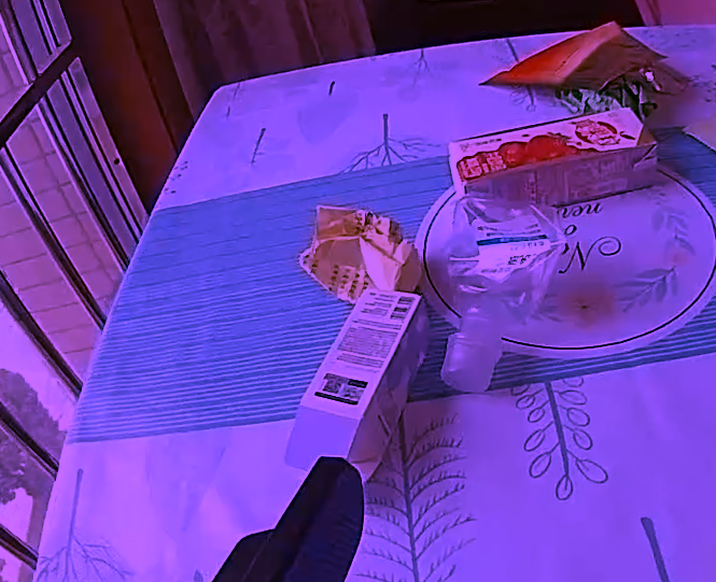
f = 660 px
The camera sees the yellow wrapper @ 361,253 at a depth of 393 mm.
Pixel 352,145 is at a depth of 550 mm.
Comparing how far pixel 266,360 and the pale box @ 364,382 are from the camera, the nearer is the pale box @ 364,382.
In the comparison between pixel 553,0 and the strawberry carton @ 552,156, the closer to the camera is the strawberry carton @ 552,156.
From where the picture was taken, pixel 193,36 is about 1002 mm away.
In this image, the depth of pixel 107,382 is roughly 426 mm.
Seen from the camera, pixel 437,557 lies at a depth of 284 mm.
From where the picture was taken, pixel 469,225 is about 440 mm away.
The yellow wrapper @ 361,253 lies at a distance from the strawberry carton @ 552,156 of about 139 mm.
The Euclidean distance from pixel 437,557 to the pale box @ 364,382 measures 90 mm.
